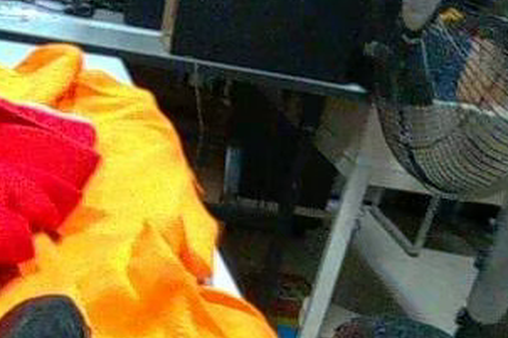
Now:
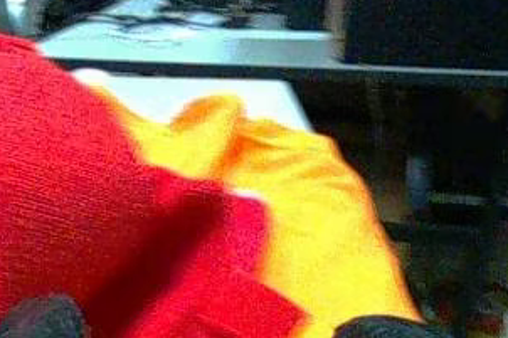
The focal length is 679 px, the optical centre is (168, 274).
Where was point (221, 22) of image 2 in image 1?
[66, 10]
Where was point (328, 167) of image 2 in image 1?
[149, 113]
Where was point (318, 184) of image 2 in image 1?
[139, 124]
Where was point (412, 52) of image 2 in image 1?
[230, 53]
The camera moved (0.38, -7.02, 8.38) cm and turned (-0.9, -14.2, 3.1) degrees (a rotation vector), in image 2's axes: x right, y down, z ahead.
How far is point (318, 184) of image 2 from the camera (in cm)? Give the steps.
In image 1: (139, 124)
Lens distortion: small
Corrected for the turn = (139, 124) rotated by (0.9, 14.2, -3.1) degrees = (301, 107)
Shift in y = 107 - 184 = -77 px
Pixels from centre = 107 - 274 = -167 px
Depth = (focal length * move down - pixels from centre * move ahead) / shift = (679 * (-7.02) - (-167) * 8.38) / (-77) = (-4766.58 - (-1399.46)) / (-77) = -3367.12 / (-77) = 43.7 cm
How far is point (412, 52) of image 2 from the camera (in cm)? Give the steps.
In image 1: (230, 53)
Lens distortion: small
Corrected for the turn = (230, 53) rotated by (0.9, 14.2, -3.1) degrees = (395, 21)
Shift in y = 21 - 52 = -31 px
Pixels from centre = 21 - 274 = -253 px
Depth = (focal length * move down - pixels from centre * move ahead) / shift = (679 * (-7.02) - (-253) * 8.38) / (-31) = (-4766.58 - (-2120.14)) / (-31) = -2646.44 / (-31) = 85.4 cm
